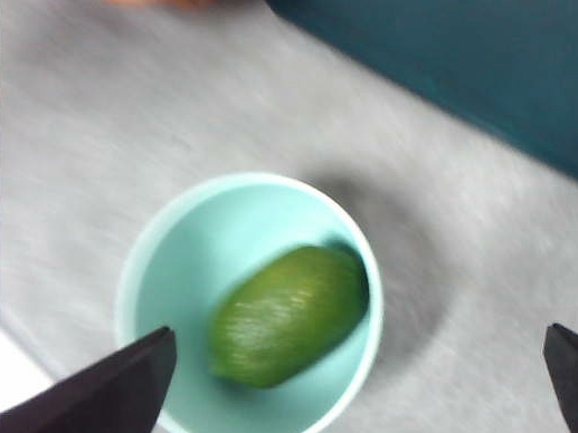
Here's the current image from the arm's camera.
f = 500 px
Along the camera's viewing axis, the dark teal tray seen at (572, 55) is 26.0 centimetres out.
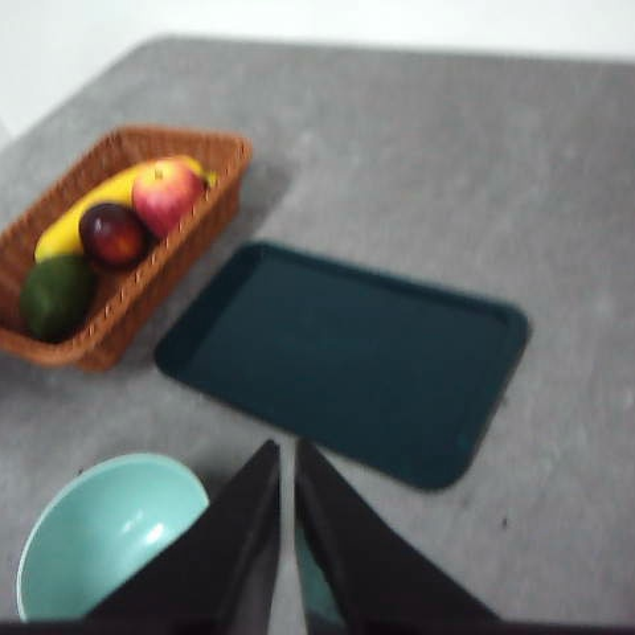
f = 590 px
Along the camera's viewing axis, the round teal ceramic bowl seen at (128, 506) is 39.3 centimetres out.
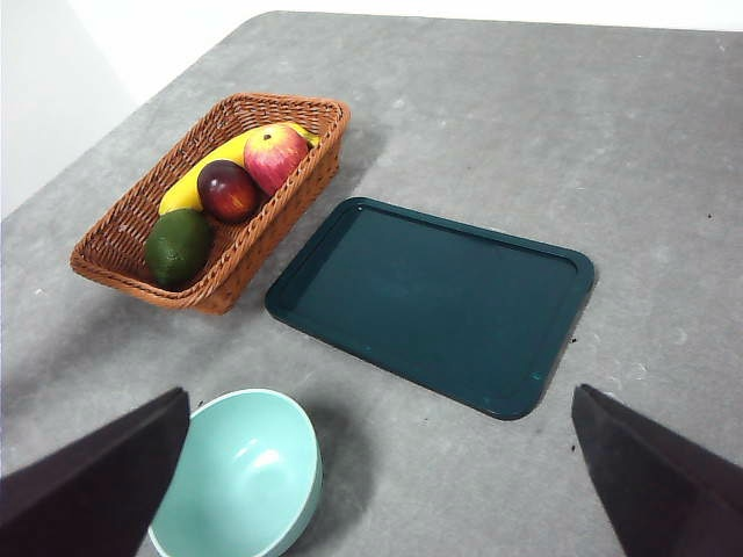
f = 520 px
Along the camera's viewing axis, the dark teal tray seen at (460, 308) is 44.8 centimetres out.
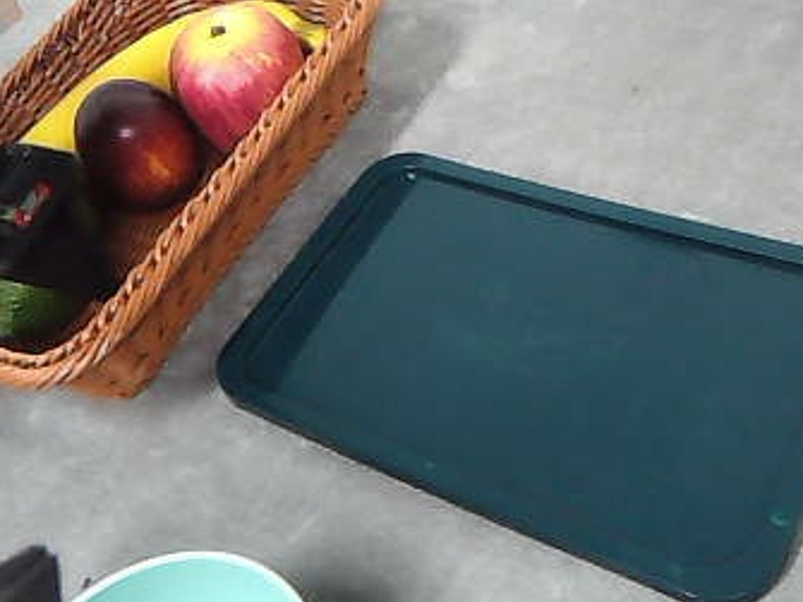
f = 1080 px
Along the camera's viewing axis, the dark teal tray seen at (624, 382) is 44.5 centimetres out.
